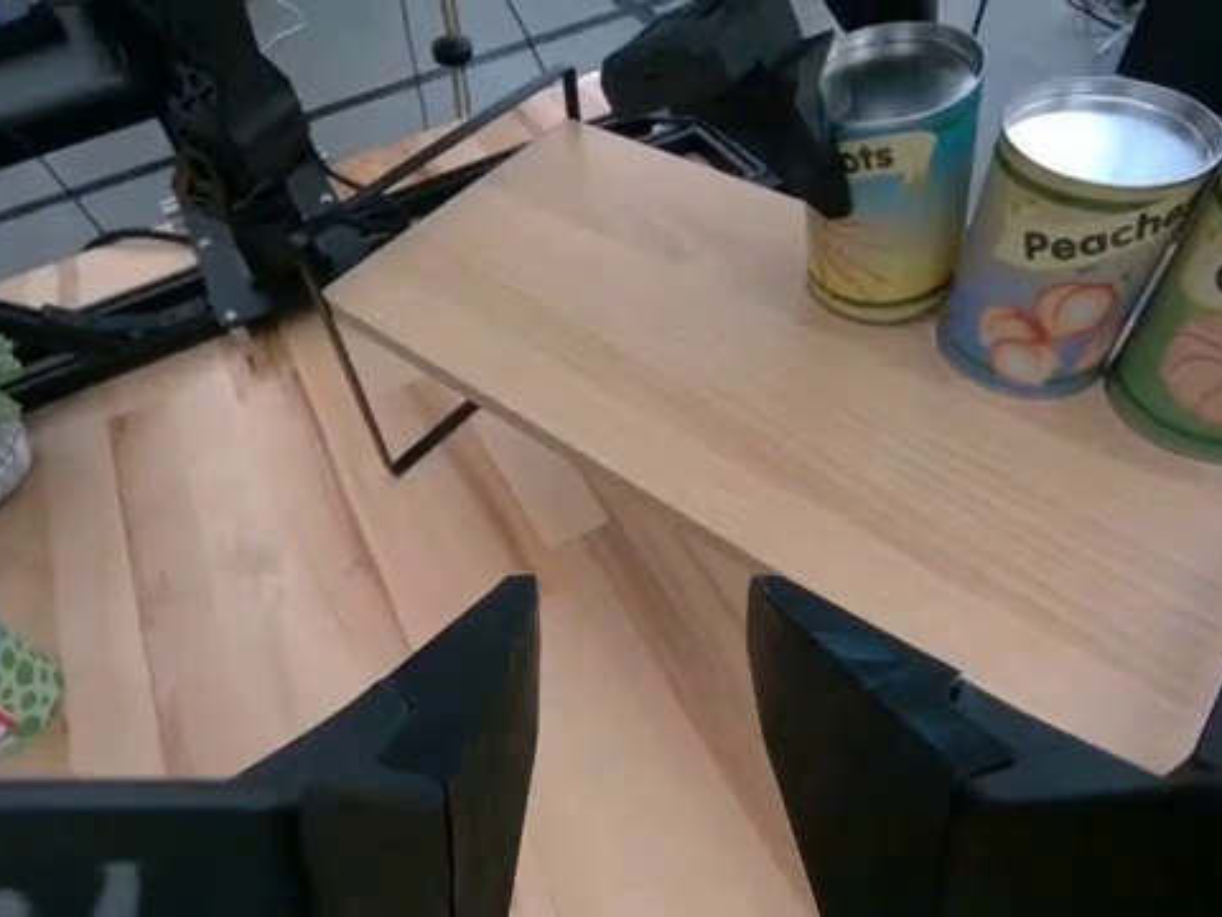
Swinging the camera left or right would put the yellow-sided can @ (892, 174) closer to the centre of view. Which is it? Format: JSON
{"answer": "right"}

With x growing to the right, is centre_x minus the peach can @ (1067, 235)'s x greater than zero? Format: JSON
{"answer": "no"}

